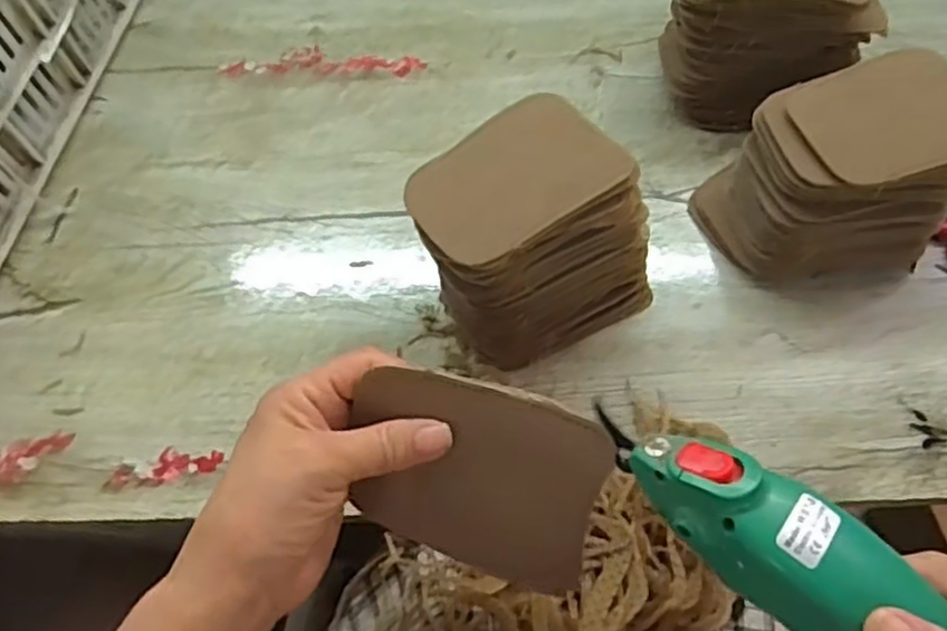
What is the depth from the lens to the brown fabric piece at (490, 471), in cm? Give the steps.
Edge pixels: (345, 426), (594, 506)
Physical size parallel to the image plane ≈ 11.2 cm
Size in the image = √((594 - 345)² + (506 - 426)²) = 262 px
Focal length ≈ 740 px
Depth = focal length · physical size / size in the image = 740 · 11.2 / 262 = 31.6 cm
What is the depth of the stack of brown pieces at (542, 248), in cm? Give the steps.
Edge pixels: (486, 121), (589, 335)
Physical size parallel to the image plane ≈ 14.8 cm
Size in the image = √((589 - 486)² + (335 - 121)²) = 237 px
Depth = focal length · physical size / size in the image = 740 · 14.8 / 237 = 46.2 cm
